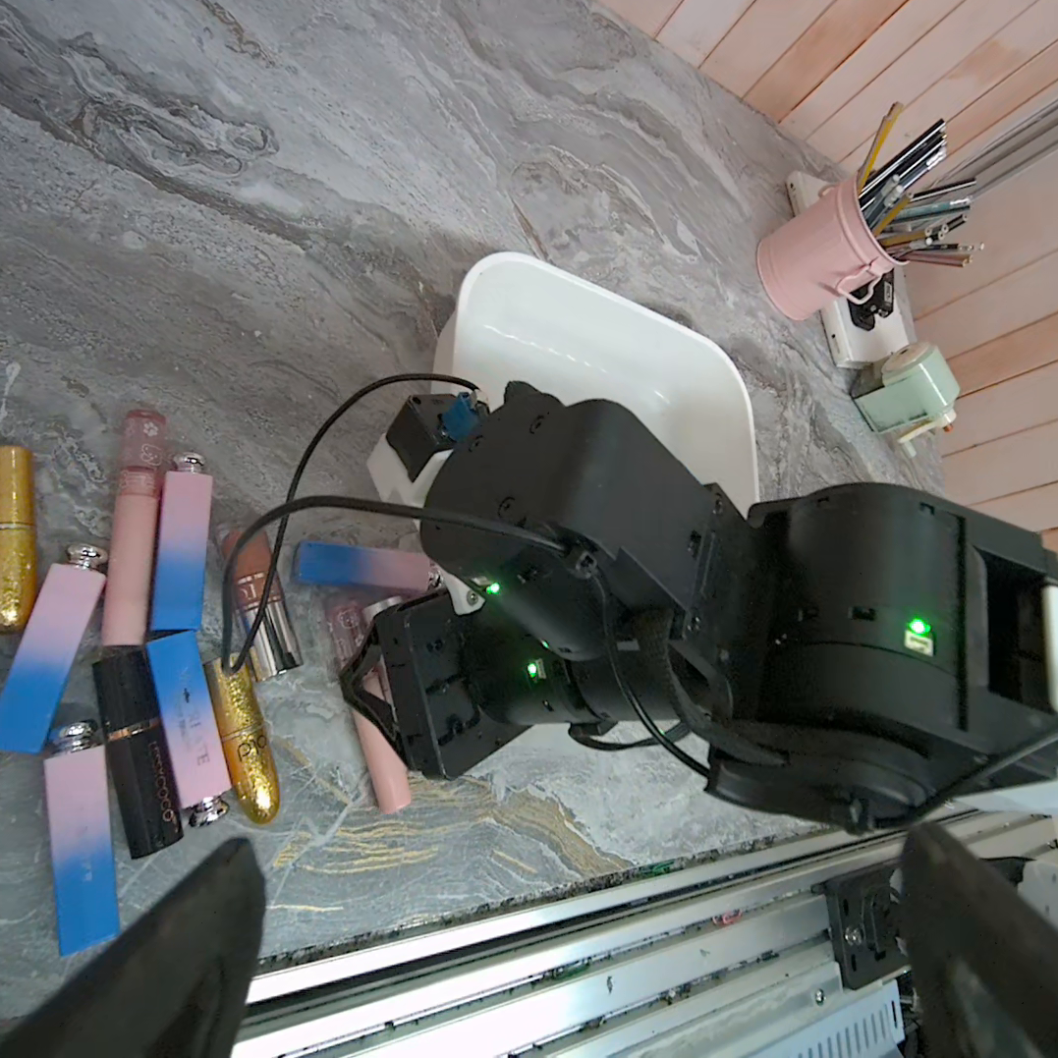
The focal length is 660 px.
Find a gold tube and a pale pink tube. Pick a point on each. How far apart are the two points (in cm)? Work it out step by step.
Gold tube: at (6, 490), depth ≈ 27.6 cm
Pale pink tube: at (143, 433), depth ≈ 30.8 cm
Difference across the image ≈ 4.4 cm
Depth difference = 30.8 − 27.6 = 3.2 cm
Straight-line distance = √(difference across the image² + depth difference²) = √(4.4² + 3.2²) = 5.4 cm
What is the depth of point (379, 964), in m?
0.322
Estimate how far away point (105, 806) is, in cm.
26.6
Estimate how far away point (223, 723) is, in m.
0.298
